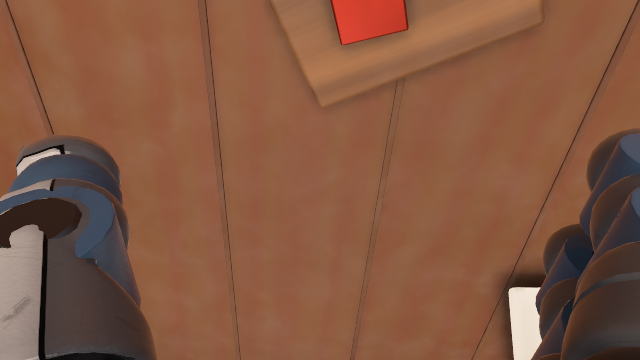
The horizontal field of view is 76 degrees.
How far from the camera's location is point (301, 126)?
0.368 m

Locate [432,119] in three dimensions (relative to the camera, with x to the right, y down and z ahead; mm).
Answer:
(97, -52, 355)

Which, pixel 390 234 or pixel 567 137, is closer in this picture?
pixel 567 137

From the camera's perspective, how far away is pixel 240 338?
1.826ft

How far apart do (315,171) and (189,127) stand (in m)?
0.123

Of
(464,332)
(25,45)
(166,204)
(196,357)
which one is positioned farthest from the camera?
(196,357)

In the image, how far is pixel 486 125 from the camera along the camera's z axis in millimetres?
355

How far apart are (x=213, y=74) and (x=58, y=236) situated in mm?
294

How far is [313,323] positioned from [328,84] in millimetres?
325

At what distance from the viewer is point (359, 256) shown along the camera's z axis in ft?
1.489

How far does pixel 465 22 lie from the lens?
0.981 feet

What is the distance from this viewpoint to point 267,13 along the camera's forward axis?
1.033 ft

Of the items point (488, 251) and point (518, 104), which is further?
point (488, 251)

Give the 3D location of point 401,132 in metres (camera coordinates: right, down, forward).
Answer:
(0.072, -0.042, 0.364)

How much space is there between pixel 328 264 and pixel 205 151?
18.5 cm

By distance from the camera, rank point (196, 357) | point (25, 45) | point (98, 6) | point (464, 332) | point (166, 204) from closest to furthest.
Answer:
point (98, 6), point (25, 45), point (166, 204), point (464, 332), point (196, 357)

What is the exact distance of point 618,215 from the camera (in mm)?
73

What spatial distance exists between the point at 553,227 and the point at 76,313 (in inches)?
17.47

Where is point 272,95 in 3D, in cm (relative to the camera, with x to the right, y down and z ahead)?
(-4.1, -7.2, 35.3)

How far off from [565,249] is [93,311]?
10.5 centimetres

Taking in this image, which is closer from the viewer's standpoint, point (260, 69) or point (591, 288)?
point (591, 288)

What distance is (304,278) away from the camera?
0.480 m

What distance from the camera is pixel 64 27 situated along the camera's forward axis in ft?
1.089
